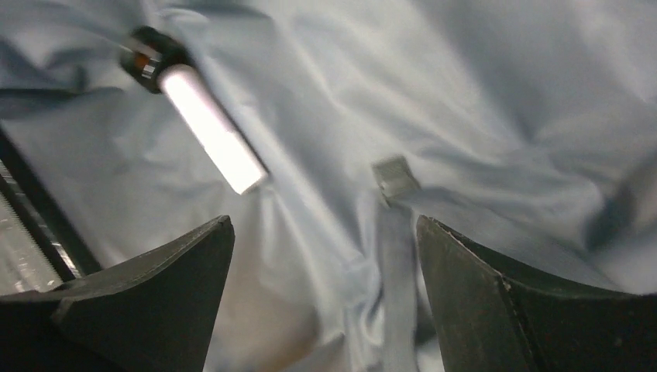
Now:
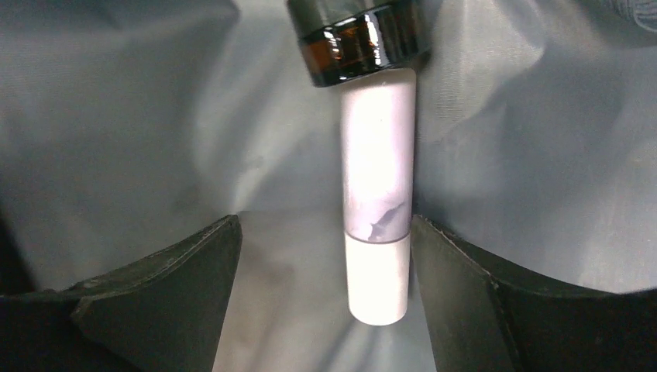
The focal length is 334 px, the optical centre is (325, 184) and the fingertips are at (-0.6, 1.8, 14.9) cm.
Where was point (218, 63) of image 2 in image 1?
[122, 114]
